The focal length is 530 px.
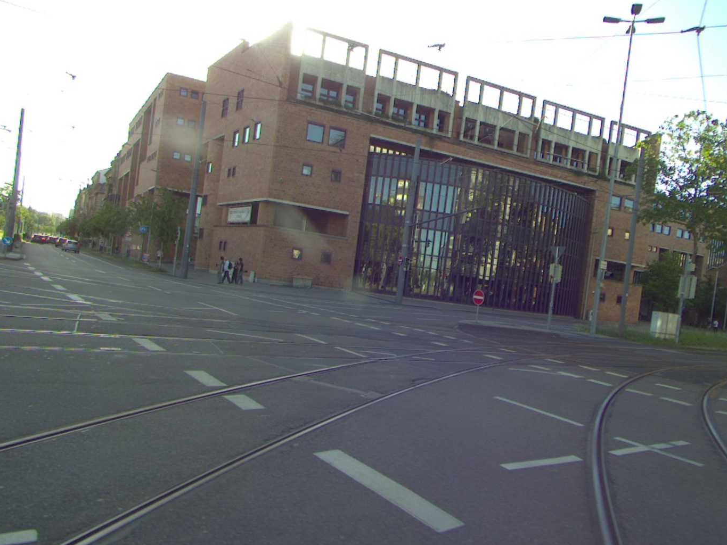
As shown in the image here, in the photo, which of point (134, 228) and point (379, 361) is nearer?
point (379, 361)

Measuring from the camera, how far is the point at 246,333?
11.4 m

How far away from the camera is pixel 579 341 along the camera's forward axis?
71.6 feet

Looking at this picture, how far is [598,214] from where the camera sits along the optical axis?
51885 mm

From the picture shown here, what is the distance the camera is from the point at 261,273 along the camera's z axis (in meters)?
42.9

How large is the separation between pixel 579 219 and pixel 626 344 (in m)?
29.6

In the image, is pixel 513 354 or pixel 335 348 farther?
pixel 513 354

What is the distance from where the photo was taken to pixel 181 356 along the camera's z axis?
26.3 ft

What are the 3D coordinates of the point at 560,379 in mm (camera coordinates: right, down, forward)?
(3936, 2060, 10098)

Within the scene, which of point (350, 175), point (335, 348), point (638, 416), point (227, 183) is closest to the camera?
point (638, 416)

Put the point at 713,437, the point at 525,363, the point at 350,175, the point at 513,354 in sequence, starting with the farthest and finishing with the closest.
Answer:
the point at 350,175, the point at 513,354, the point at 525,363, the point at 713,437

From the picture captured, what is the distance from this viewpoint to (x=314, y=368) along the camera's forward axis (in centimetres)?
831

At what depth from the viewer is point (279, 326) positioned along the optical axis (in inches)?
546

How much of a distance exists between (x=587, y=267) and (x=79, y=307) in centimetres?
4889

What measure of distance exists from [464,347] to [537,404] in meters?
6.61

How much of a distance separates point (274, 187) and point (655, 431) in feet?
128

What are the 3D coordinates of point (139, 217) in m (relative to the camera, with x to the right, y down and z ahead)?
(-21.67, -5.14, 54.23)

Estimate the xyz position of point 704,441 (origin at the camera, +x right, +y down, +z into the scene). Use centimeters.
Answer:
(439, 209, 629)

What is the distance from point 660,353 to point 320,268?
28.3 meters

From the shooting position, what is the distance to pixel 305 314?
18.4 meters

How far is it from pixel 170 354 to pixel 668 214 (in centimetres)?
2891

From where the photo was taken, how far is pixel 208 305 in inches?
672
